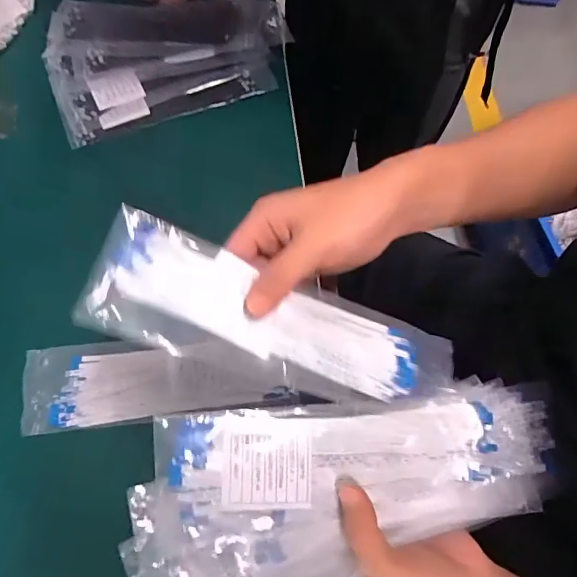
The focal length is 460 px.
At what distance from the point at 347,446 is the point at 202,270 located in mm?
148

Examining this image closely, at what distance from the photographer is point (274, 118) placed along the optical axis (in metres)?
0.57

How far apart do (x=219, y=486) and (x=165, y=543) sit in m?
0.04

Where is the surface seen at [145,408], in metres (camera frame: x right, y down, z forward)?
(-0.131, 0.110, 0.403)

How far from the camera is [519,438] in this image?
321 mm

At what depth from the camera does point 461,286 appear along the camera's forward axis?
0.49 m

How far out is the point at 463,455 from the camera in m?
0.31

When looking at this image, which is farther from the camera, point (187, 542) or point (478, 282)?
point (478, 282)

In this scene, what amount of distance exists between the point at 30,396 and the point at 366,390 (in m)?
0.31

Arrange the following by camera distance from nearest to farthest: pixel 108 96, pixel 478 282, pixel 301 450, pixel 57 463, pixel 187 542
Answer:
1. pixel 187 542
2. pixel 301 450
3. pixel 57 463
4. pixel 478 282
5. pixel 108 96

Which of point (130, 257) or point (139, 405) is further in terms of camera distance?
point (139, 405)

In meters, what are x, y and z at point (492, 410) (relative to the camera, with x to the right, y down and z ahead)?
(0.143, 0.087, 0.323)

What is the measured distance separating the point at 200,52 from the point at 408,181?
373 millimetres

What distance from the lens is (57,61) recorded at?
557 millimetres

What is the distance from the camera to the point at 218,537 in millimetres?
256

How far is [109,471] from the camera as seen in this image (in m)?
0.41

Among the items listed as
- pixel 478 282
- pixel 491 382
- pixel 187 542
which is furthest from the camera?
pixel 478 282

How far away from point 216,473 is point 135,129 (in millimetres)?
422

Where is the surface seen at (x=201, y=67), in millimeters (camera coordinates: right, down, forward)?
(-104, -257, 564)

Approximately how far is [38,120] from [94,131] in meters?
0.07

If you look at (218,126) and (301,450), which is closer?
(301,450)

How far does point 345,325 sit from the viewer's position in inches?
12.63

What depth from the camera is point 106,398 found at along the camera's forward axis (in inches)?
15.83
